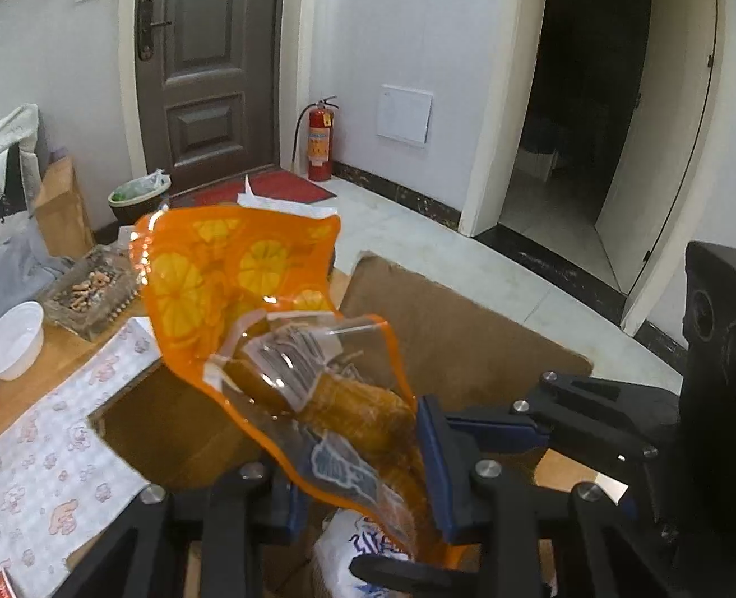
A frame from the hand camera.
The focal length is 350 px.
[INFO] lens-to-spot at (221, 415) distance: 16.0cm
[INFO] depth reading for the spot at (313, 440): 9.3cm
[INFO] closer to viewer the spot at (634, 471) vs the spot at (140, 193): the spot at (634, 471)
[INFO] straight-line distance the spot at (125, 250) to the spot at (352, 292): 42.8cm
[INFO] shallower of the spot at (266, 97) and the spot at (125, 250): the spot at (125, 250)
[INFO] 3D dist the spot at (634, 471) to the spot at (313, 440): 12.3cm
